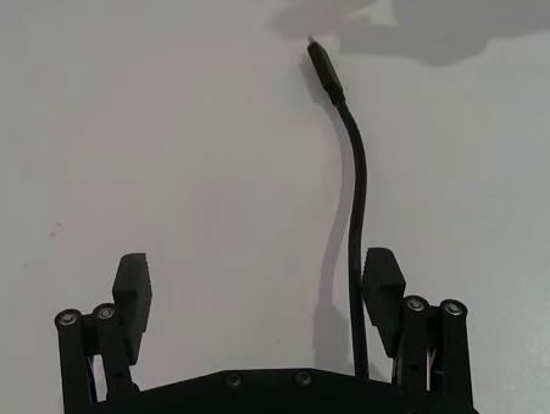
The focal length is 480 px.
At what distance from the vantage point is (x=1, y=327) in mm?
223

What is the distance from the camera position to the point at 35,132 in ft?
0.94

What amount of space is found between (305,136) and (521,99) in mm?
106

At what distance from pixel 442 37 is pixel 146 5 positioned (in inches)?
7.52

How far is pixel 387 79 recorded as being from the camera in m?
0.26

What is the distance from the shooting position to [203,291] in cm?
21.9

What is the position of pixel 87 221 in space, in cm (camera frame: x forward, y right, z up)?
(24.7, -9.9, -0.8)

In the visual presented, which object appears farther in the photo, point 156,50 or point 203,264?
point 156,50

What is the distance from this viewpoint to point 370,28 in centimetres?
28.5

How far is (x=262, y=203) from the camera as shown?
238mm

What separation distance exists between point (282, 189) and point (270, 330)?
0.07 m

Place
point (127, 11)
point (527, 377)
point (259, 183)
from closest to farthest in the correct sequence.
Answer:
point (527, 377)
point (259, 183)
point (127, 11)

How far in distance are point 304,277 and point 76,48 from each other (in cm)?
22.5

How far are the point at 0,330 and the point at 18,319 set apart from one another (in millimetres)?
10

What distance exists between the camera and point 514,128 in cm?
23.9

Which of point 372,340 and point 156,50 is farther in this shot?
point 156,50

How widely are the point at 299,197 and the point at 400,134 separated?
0.195 feet

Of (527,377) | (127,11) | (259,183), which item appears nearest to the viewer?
(527,377)

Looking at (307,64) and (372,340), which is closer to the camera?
(372,340)

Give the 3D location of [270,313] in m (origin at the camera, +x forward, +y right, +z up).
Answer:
(0.210, -0.002, -0.047)

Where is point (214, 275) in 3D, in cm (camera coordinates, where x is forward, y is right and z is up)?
(22.3, -2.9, -3.2)

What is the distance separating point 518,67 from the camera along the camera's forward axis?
25.7 centimetres

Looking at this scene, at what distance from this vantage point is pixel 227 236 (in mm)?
231
